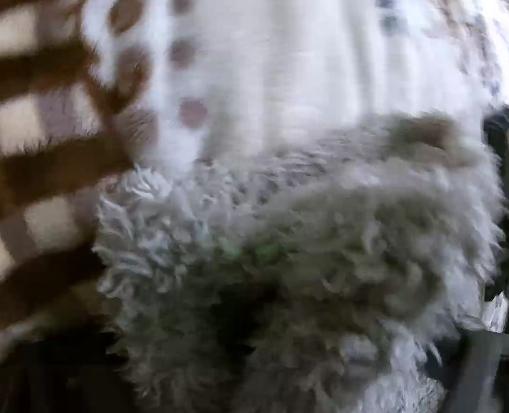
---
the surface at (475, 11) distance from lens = 28.3 cm
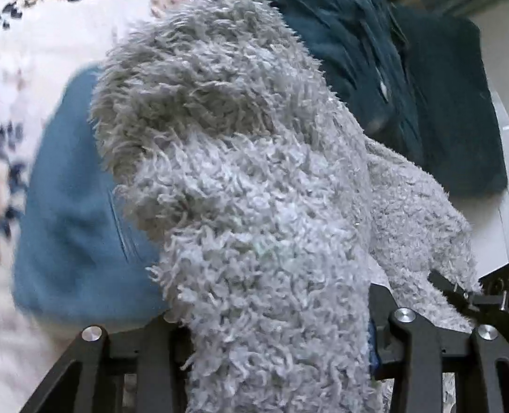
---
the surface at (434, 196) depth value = 20.8 cm
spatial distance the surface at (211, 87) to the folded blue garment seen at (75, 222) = 17.1 cm
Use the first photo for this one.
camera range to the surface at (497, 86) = 32.2 cm
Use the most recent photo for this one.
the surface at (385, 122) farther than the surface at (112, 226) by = 32.2 cm
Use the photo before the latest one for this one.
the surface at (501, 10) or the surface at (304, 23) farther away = The surface at (501, 10)
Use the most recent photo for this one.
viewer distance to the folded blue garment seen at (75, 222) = 18.7 cm
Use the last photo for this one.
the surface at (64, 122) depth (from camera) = 20.0 cm
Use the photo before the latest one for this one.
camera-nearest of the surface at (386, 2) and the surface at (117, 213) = The surface at (117, 213)
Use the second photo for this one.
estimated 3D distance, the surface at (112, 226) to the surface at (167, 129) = 15.7 cm
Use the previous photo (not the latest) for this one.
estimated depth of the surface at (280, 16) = 9.8 cm
